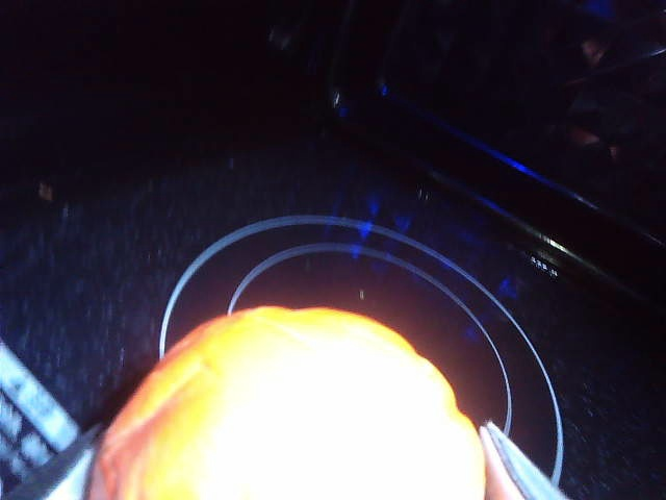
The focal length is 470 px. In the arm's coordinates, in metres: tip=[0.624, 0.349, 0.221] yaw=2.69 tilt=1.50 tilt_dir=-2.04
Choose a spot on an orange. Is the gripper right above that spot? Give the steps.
Orange: pixel (301, 396)
Going straight down, the gripper lands at: (294, 432)
Gap right in the picture ≈ -0.004 m
Gap up in the picture ≈ -0.008 m, after correcting for the viewing angle (in raw pixels, the point is above the landing spot)
Picture right, in the arm's axes = (cos(yaw), sin(yaw)) = (cos(2.69), sin(2.69)) = (-0.900, 0.436)
Picture up, in the arm's axes = (-sin(yaw), cos(yaw)) = (-0.436, -0.900)
Move = gap right × picture right + gap up × picture up = -0.004 × (-0.900, 0.436) + (-0.008) × (-0.436, -0.900) = (0.007, 0.005) m
Goal = tip + move = (0.624, 0.349) + (0.007, 0.005) = (0.631, 0.354) m
Length of the move = √(0.007² + 0.005²) = 0.009 m
Lined up (within 0.02 m)? 0.009 < 0.02, so yes
